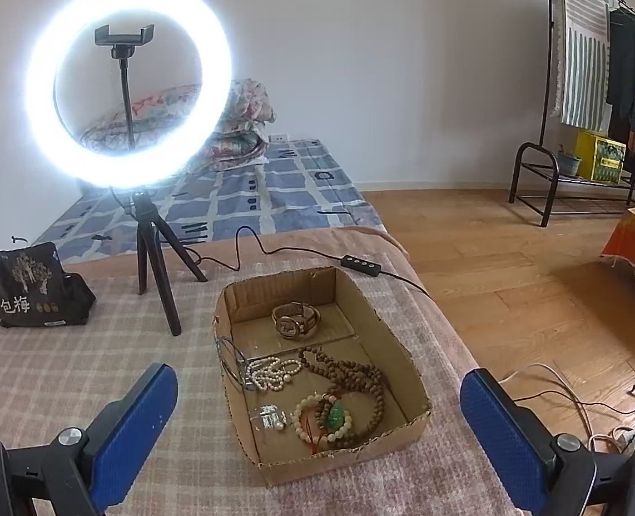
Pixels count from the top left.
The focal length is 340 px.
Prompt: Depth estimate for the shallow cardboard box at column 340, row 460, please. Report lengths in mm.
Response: 247 mm

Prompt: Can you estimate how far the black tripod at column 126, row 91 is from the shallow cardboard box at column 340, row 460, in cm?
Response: 44.6 cm

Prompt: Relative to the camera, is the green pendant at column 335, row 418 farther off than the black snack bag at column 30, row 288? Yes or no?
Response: no

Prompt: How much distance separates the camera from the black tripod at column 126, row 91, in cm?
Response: 32.4 cm

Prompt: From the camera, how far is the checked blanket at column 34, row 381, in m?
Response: 0.339 m

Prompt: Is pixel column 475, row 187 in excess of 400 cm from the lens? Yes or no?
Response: no

